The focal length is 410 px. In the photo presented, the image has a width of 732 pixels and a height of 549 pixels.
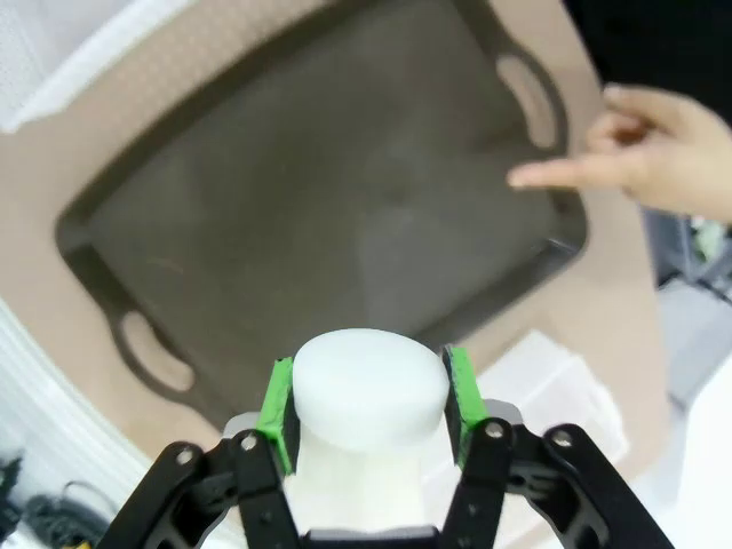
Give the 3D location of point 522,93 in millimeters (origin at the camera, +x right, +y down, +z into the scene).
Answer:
(132, -162, 310)

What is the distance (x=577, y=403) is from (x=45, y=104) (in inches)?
24.30

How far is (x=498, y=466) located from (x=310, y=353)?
69mm

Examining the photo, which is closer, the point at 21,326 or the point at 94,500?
the point at 21,326

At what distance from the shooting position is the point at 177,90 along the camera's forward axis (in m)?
0.267

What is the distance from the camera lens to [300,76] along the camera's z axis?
0.279m

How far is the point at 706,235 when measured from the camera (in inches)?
53.70

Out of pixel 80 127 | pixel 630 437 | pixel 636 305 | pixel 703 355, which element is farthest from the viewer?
pixel 703 355

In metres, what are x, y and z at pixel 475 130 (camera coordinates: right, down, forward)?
(0.089, -0.126, 0.318)

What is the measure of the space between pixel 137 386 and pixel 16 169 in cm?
23.5

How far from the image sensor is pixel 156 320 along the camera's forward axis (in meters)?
0.329

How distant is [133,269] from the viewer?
1.011 feet

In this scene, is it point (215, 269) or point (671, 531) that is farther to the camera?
point (671, 531)

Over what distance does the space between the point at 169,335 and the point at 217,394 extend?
0.073 meters

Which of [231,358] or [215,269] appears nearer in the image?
[215,269]

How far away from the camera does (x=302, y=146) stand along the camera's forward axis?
0.984ft

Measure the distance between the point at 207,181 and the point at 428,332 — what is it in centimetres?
23.0

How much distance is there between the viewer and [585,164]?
224 millimetres

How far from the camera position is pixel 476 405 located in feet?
0.374

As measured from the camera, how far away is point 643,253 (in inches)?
15.84

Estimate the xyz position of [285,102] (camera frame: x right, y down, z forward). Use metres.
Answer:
(-0.060, -0.135, 0.285)

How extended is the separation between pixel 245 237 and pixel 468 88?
21.6 cm

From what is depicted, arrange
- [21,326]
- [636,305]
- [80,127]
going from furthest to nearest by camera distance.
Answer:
[636,305], [21,326], [80,127]
